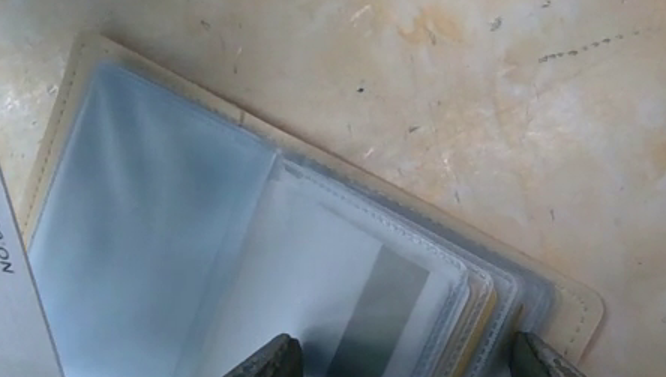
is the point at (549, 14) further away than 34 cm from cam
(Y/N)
N

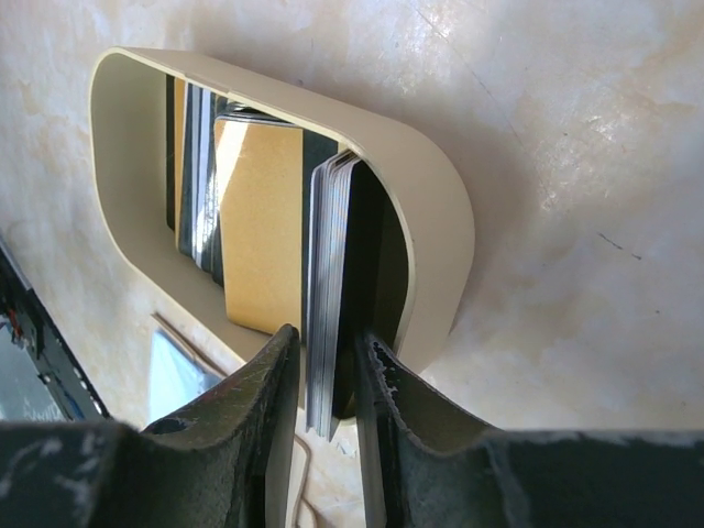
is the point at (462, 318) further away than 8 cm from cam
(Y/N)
Y

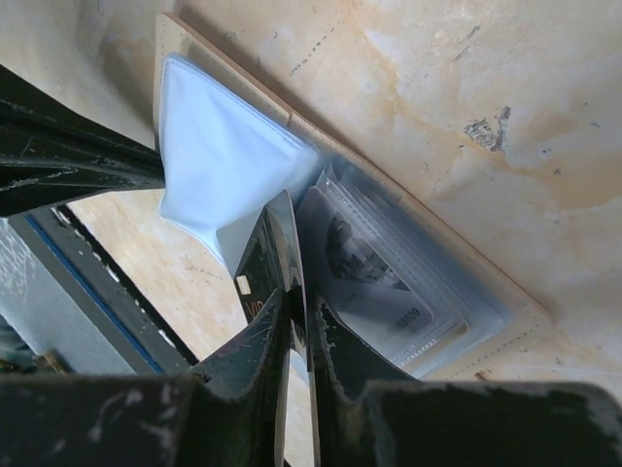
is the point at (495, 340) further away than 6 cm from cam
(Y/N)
Y

